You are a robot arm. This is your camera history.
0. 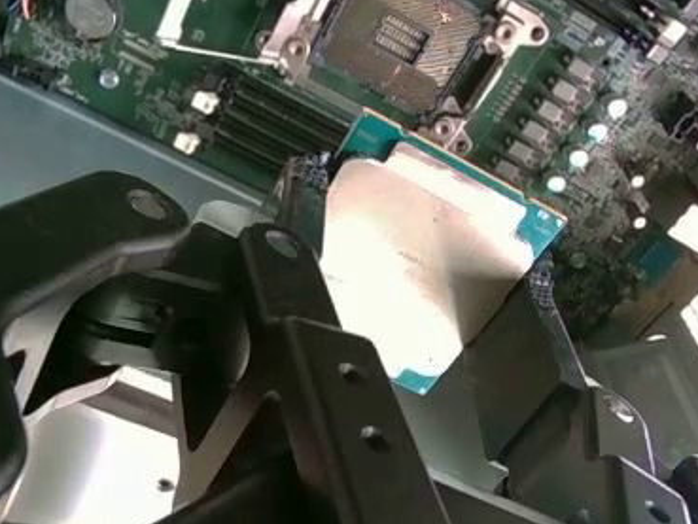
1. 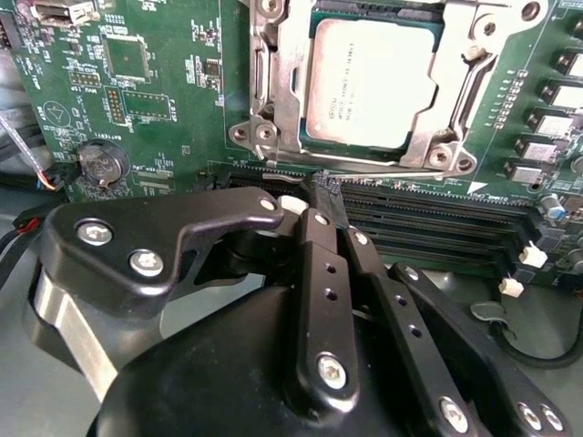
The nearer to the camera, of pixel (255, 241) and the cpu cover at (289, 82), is pixel (255, 241).
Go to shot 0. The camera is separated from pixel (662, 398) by 29.4 cm.
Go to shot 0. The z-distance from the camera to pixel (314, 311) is 10.0 cm.
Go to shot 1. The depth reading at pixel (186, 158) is 16.6 cm.
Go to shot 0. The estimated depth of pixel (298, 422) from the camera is 8.1 cm.
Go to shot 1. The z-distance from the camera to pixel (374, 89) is 12.6 cm.
